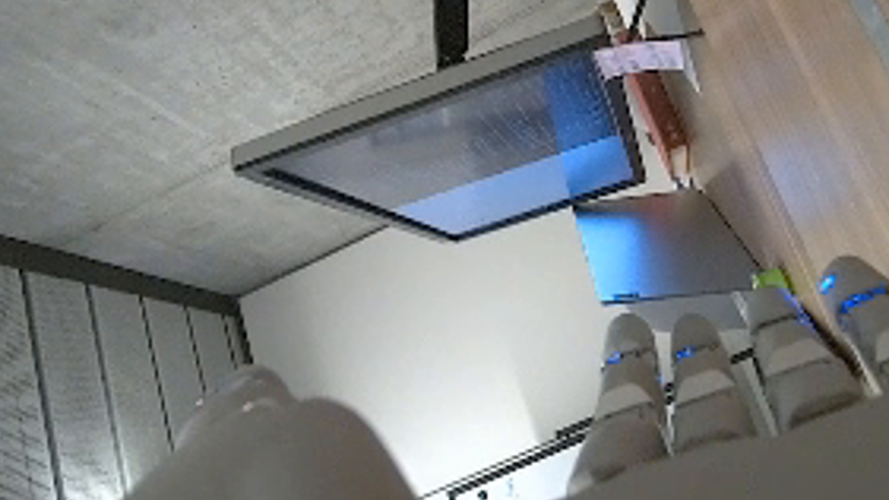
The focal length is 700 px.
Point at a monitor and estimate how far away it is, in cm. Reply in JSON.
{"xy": [491, 140], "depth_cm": 76.8}
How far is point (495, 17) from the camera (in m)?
1.89
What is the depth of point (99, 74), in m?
1.44
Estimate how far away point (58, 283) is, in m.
1.90
